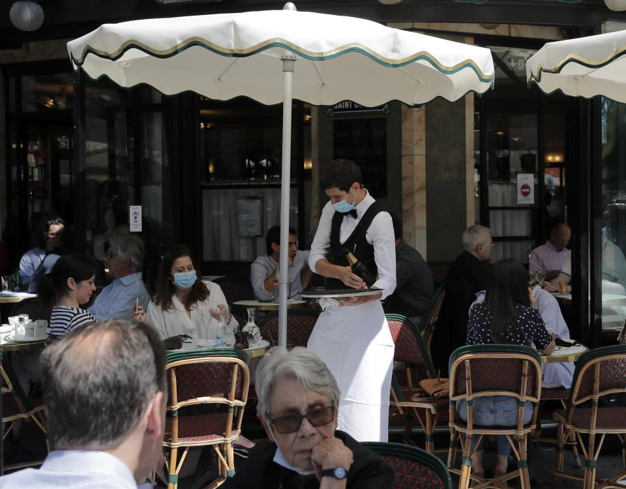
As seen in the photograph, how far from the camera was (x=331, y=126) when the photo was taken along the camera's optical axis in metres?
8.42

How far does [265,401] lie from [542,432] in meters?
4.02

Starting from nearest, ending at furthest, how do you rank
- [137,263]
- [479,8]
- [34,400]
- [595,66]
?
[595,66], [34,400], [137,263], [479,8]

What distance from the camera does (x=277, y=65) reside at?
490 centimetres

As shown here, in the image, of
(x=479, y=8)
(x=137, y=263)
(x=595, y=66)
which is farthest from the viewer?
(x=479, y=8)

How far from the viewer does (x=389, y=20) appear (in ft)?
24.4

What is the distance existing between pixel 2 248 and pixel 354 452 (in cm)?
823

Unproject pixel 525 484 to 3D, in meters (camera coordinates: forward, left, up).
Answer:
(4.02, -1.20, -1.35)

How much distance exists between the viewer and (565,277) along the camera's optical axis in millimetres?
7863

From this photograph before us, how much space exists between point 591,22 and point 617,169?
1.47 m

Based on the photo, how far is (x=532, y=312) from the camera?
443 cm

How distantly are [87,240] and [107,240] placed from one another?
0.30 metres

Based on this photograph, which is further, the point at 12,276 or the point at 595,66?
the point at 12,276

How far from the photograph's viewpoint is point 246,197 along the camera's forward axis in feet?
31.4

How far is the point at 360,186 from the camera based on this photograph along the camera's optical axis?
4.19 meters

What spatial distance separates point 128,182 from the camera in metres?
7.96

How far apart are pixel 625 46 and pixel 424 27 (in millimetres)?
4474

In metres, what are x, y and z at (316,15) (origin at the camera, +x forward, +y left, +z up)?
(3.44, -0.02, 1.11)

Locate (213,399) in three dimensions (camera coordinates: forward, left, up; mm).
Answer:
(4012, 560, -872)

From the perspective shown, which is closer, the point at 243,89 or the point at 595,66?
the point at 595,66

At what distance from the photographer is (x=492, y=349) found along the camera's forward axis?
397cm

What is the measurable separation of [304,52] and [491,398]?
227cm

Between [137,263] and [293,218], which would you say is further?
[293,218]
